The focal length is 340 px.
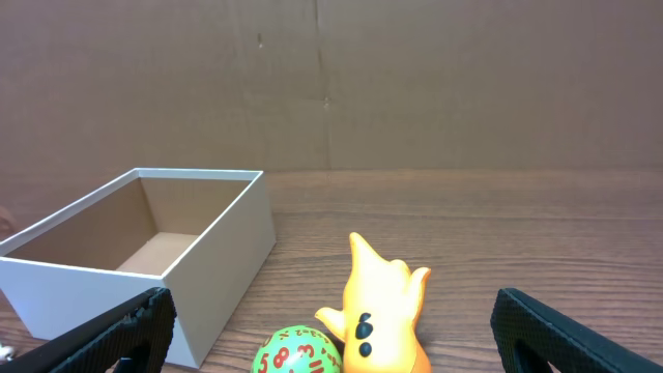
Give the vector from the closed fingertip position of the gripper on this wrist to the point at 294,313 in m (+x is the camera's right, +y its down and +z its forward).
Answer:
(-0.033, 0.093, 0.240)

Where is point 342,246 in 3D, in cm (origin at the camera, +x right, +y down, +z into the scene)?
(1.8, 7.7, 42.8)

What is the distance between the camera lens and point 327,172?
2.098 feet

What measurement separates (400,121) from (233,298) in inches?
15.75

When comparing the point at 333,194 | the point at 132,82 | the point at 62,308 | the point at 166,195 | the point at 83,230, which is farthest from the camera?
the point at 132,82

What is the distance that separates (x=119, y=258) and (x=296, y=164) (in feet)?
1.095

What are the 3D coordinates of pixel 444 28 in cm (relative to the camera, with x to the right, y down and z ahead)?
(17.8, -23.9, 51.0)

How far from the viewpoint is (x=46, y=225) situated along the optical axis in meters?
0.332

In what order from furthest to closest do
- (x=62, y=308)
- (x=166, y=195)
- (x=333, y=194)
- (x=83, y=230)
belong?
(x=333, y=194) > (x=166, y=195) > (x=83, y=230) > (x=62, y=308)

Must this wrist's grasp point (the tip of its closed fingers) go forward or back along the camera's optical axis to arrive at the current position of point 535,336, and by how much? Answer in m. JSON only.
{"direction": "back", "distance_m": 0.020}

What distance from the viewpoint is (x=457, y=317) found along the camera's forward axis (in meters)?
0.314

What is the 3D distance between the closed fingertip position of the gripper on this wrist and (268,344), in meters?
0.159

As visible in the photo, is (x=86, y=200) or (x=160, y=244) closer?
(x=86, y=200)

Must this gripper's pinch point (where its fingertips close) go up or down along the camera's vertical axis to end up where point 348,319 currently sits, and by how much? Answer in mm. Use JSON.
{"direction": "down", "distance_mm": 71}

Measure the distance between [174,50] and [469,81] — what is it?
50.2 cm

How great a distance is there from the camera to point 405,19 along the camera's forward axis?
0.513m

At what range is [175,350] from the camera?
0.278m

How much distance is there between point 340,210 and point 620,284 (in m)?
0.330

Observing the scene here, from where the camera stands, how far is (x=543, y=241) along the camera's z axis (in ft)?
1.320

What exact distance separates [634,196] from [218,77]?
67.7 centimetres

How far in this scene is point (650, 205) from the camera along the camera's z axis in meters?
0.453

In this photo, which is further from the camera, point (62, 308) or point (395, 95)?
point (395, 95)

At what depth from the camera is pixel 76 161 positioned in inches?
28.24

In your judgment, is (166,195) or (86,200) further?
(166,195)

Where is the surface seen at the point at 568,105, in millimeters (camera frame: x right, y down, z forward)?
(383, -128, 533)

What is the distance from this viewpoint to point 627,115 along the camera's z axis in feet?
1.727

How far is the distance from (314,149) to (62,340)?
0.576m
